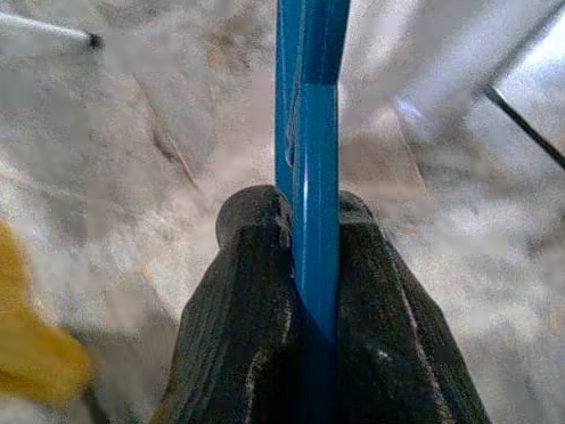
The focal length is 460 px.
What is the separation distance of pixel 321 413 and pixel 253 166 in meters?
0.81

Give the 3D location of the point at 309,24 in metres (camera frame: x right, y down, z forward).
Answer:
(0.004, -0.028, 0.068)

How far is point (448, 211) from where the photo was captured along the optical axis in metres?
0.90

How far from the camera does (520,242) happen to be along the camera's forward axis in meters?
0.90

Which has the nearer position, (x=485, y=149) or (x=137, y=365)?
(x=137, y=365)

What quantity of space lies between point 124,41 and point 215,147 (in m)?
0.33

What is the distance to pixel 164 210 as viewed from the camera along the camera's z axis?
79.9 cm

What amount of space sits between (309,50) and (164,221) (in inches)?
29.53

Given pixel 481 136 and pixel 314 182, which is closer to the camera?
pixel 314 182

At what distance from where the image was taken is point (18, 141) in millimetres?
814

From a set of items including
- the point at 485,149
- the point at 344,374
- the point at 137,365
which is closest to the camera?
the point at 344,374

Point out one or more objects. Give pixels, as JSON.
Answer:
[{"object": "hanger", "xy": [311, 98]}]

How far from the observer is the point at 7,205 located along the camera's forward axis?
760 millimetres

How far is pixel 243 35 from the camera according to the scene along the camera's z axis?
1.00 m

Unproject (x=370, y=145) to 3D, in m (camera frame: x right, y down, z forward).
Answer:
(0.173, -0.132, 0.926)

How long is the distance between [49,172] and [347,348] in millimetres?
855

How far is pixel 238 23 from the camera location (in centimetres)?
101.8

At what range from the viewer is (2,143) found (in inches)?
31.82
